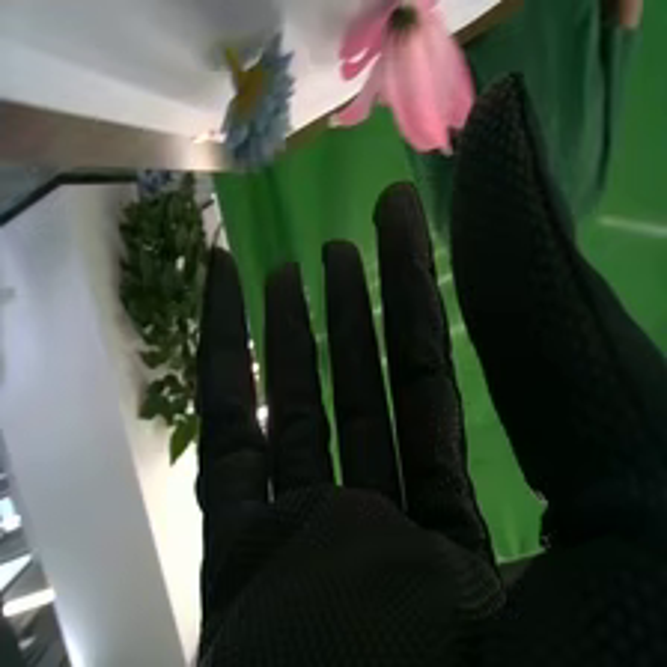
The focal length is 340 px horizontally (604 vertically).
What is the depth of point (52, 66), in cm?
9.5
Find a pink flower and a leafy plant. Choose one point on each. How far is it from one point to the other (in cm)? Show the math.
Pink flower: at (421, 72), depth ≈ 16.1 cm
Leafy plant: at (162, 266), depth ≈ 247.7 cm
Gap across the image ≈ 134.5 cm
Depth gap = 247.7 − 16.1 = 231.6 cm
Straight-line distance = √(gap across the image² + depth gap²) = √(134.5² + 231.6²) = 267.8 cm
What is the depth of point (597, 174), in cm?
79.4
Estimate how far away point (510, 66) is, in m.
0.699
